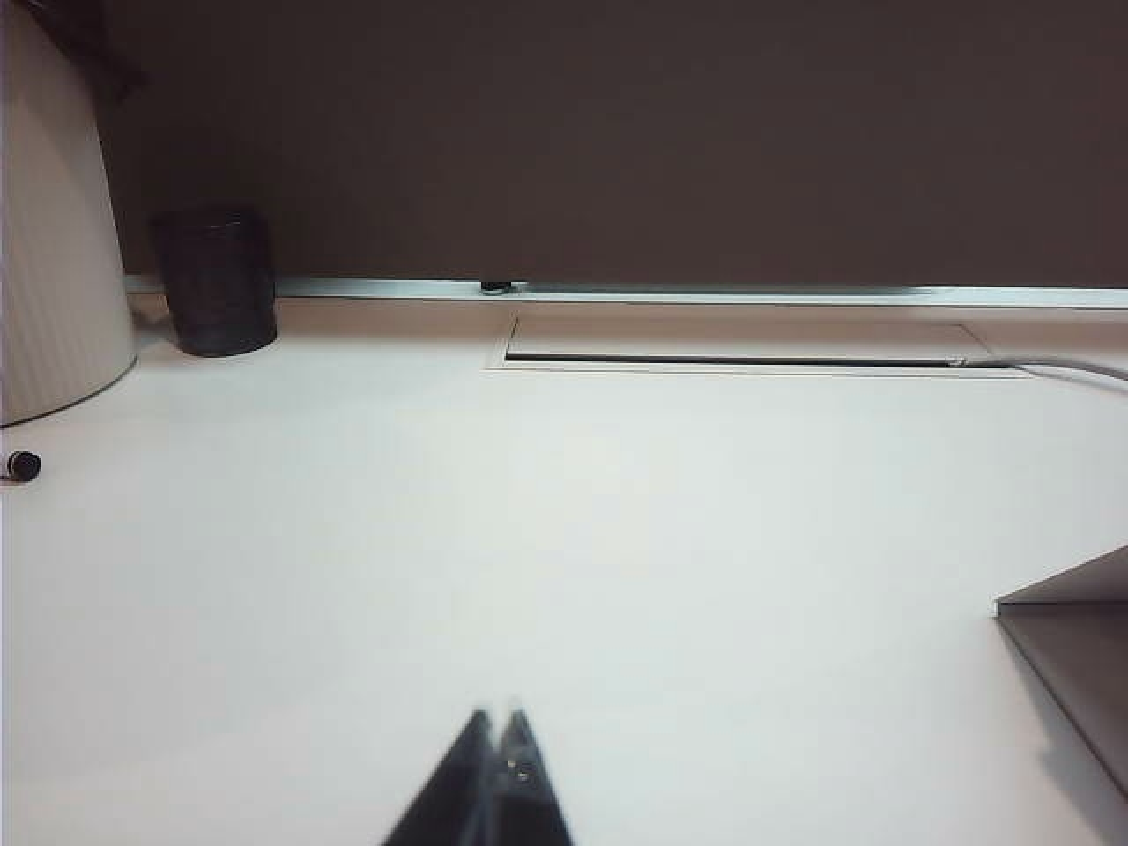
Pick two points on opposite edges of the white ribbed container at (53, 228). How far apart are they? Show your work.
Physical span ≈ 20.9 cm
Edges: (68, 62), (68, 406)
Span in pixels = 406 - 62 = 344 px
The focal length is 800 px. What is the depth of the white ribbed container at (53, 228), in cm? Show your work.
Distance from the camera = focal length · physical span / span in pixels = 800 · 20.9 / 344 = 48.6 cm
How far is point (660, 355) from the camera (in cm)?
60.3
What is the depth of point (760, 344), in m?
0.62
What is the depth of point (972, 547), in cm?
39.0
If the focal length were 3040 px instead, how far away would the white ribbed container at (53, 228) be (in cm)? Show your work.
Distance from the camera = focal length · physical span / span in pixels = 3040 · 20.9 / 344 = 184.7 cm
